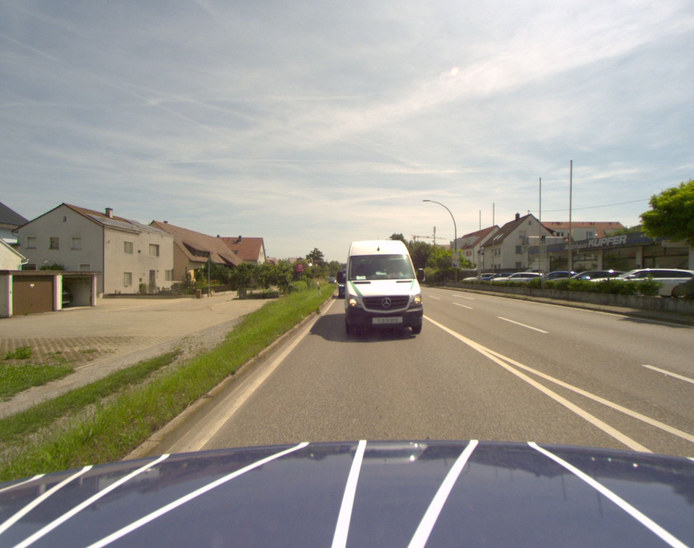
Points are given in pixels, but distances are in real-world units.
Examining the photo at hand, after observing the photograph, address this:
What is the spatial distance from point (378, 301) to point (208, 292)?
3298 cm

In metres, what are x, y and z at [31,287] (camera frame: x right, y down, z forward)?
(-17.86, 0.77, 19.76)

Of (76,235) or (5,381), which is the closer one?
(5,381)

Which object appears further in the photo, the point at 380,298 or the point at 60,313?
the point at 60,313

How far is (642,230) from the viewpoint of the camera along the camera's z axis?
10.2 metres

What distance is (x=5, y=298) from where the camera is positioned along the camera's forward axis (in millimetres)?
18436

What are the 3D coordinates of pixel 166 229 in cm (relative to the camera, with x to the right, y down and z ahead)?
(-2699, -662, 5122)

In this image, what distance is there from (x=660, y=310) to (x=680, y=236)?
8.14 feet

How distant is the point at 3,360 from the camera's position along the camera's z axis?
8919 millimetres

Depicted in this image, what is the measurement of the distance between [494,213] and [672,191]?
660 inches

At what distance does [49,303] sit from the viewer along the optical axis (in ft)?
68.4

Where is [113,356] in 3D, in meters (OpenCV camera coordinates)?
(-6.24, 2.24, 9.20)

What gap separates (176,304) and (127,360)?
20.9 meters

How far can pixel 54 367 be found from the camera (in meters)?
8.14

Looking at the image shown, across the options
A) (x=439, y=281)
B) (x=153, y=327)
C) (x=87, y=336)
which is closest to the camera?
(x=87, y=336)

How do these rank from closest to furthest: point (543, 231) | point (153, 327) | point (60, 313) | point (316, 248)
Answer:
point (153, 327) → point (60, 313) → point (543, 231) → point (316, 248)

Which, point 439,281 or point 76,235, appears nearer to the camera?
point 76,235

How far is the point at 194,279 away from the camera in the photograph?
51.9 metres

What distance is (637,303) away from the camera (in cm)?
1148

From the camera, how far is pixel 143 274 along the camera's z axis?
3969 centimetres

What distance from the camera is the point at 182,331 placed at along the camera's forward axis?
43.3 feet

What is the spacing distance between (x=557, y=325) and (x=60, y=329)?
1908 centimetres

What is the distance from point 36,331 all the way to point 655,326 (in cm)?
2191
